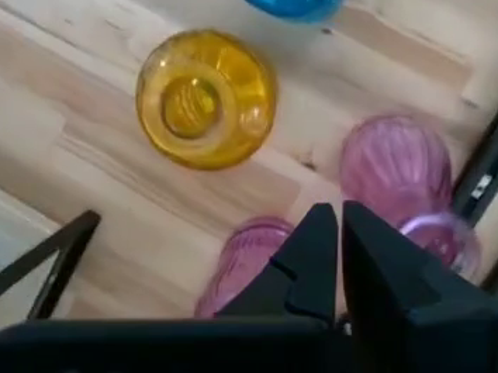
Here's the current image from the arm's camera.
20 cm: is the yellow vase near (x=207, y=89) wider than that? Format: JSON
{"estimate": false}
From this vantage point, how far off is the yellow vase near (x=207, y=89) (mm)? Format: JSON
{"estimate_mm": 212}
